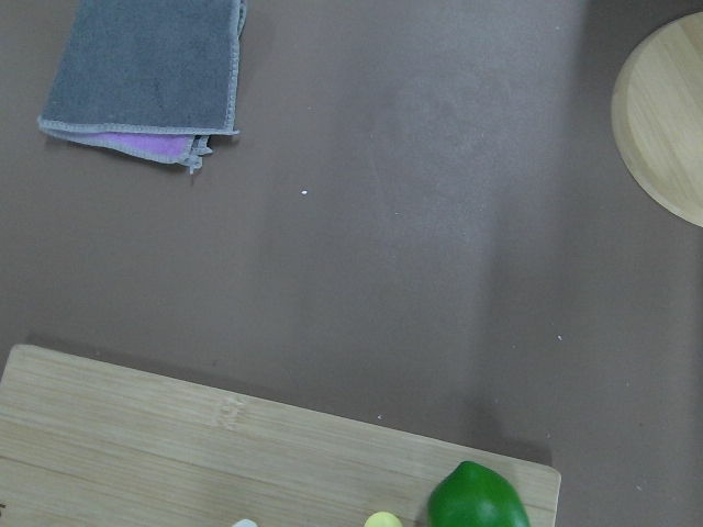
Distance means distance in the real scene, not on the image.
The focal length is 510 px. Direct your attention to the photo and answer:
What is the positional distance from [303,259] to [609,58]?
244 millimetres

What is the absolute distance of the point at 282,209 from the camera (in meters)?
0.333

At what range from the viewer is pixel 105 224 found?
34.0 centimetres

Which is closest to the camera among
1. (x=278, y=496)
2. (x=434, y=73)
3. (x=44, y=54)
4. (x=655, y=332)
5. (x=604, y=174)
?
(x=278, y=496)

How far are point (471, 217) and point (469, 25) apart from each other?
0.453ft

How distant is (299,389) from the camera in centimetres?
30.9

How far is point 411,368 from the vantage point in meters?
0.307

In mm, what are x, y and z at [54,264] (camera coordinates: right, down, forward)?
(-198, 1, 336)

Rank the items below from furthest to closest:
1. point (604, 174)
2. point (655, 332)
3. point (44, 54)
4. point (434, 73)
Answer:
point (44, 54), point (434, 73), point (604, 174), point (655, 332)

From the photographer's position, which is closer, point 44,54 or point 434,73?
point 434,73

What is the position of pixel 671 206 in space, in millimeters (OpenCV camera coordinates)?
(197, -34, 314)

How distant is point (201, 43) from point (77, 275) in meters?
0.178

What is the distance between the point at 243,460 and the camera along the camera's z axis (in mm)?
287

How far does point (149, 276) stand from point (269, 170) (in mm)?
104

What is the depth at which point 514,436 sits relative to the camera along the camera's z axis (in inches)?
11.62

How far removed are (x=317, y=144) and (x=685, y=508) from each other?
1.007 feet

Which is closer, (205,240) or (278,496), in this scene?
(278,496)

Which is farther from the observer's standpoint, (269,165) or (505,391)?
(269,165)

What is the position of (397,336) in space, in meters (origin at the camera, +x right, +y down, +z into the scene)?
(0.027, 0.046, 0.312)

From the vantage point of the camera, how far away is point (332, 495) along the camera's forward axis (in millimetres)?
280

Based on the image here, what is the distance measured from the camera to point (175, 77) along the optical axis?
0.347 meters

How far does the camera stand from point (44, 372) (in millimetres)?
306

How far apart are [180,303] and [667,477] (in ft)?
1.003
